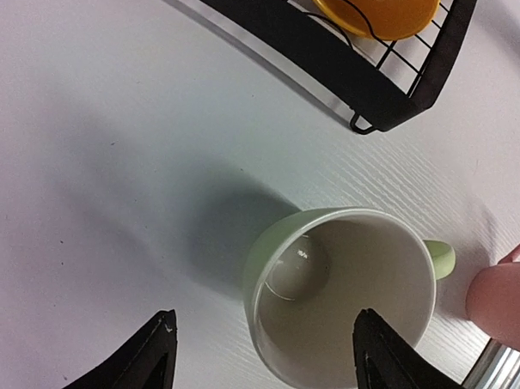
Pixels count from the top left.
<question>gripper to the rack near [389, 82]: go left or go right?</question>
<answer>right</answer>
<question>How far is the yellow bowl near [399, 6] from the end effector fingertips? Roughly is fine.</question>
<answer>22 cm</answer>
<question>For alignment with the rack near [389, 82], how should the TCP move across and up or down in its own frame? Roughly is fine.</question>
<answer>right 7 cm, then up 7 cm</answer>
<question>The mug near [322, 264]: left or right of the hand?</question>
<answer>right</answer>
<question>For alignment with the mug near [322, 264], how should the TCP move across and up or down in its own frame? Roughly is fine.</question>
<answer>right 4 cm, then down 5 cm</answer>
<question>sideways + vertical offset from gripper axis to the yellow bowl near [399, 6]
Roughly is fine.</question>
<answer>right 10 cm, then up 13 cm</answer>
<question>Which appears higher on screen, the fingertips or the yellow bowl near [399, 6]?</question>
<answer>the yellow bowl near [399, 6]</answer>
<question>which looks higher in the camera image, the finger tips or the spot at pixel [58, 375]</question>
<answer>the finger tips</answer>
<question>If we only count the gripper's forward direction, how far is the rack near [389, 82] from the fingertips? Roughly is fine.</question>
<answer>9 cm</answer>
